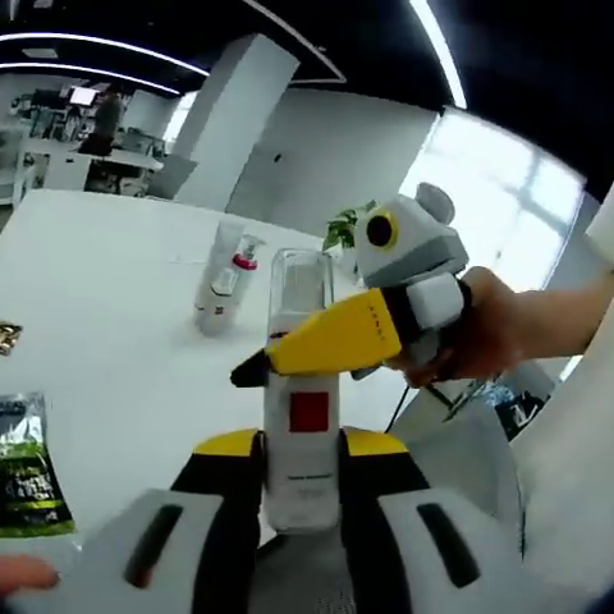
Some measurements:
How much is the width of the red square label in millimetres?
Answer:
Just about 15 millimeters.
Tell me how far into the scene the white round table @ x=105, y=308 sits, measured from the camera. Use millimetres.
Answer:
I'd say 352 millimeters.
How far is the red collar from where the picture was taken in millimetres?
Answer:
It's 429 millimeters away.
